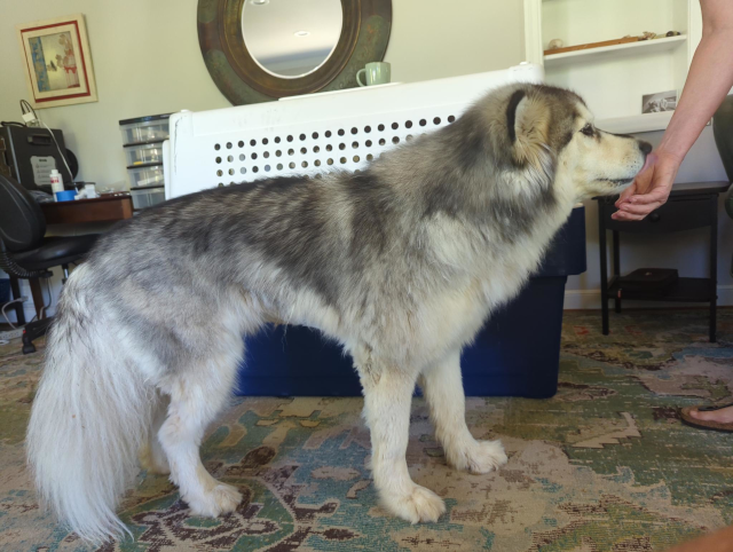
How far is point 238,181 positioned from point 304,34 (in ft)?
5.88

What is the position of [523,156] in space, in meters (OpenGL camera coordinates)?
(0.35, 0.27, -1.13)

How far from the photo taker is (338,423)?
1888 millimetres

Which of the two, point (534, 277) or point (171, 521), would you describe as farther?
point (534, 277)

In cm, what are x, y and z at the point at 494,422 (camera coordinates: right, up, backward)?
(45, -52, -179)

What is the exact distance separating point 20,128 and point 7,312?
1495 millimetres

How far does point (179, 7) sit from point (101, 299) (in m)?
2.99

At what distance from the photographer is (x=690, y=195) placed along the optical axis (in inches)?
95.5

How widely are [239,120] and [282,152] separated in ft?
0.73

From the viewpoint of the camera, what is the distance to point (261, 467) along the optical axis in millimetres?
1623

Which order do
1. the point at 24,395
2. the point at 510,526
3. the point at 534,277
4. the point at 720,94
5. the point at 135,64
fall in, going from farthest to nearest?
the point at 135,64, the point at 24,395, the point at 534,277, the point at 720,94, the point at 510,526

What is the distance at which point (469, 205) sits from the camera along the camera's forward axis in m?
1.20

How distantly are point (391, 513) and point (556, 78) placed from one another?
2737 mm

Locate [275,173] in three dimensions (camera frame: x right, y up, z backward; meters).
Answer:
(-0.35, 0.40, -1.96)

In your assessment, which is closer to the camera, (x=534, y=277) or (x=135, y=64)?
(x=534, y=277)

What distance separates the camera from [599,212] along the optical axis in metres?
2.72

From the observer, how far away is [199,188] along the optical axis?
2037 mm

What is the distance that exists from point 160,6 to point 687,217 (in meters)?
3.61

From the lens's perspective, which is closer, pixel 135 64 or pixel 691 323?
pixel 691 323

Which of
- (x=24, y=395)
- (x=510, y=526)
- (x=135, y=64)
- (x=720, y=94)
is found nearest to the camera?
(x=510, y=526)

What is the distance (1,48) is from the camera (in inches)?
157

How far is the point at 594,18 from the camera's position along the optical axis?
9.79 ft

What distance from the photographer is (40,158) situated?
3.73m
